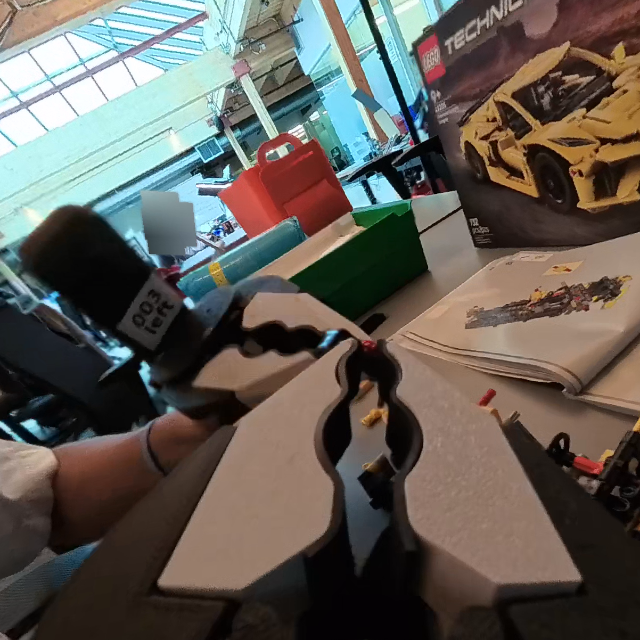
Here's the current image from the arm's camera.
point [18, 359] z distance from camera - 51 inches
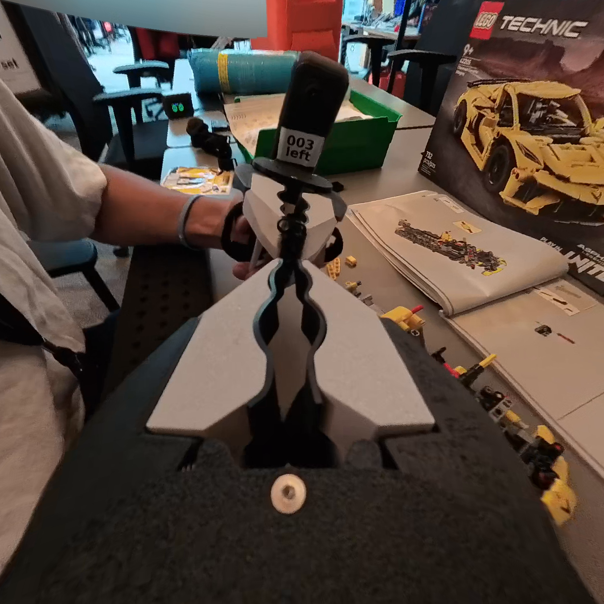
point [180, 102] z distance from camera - 31 inches
